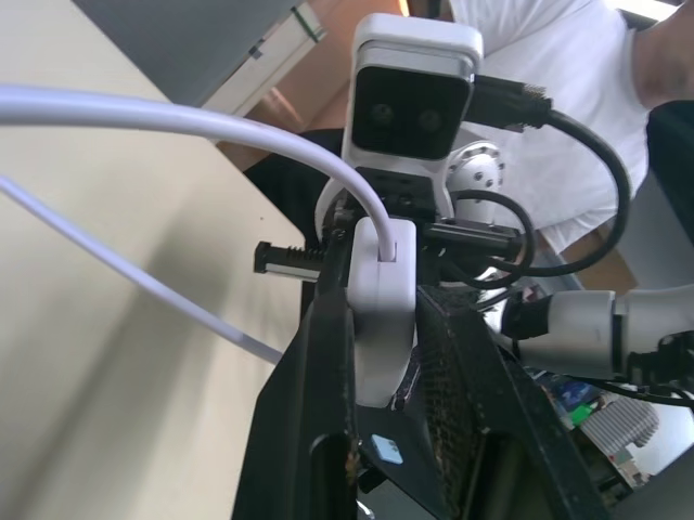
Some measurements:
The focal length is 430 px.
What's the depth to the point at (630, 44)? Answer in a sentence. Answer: Looking through the camera, the point at (630, 44) is about 31.3 in away.
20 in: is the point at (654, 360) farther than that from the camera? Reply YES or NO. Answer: NO
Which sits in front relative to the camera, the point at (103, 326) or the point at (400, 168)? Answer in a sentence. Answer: Of the point at (103, 326) and the point at (400, 168), the lower depth value goes to the point at (400, 168).
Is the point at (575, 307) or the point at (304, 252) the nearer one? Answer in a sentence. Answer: Comparing how far the point at (575, 307) and the point at (304, 252) are from the camera, the nearer is the point at (304, 252).
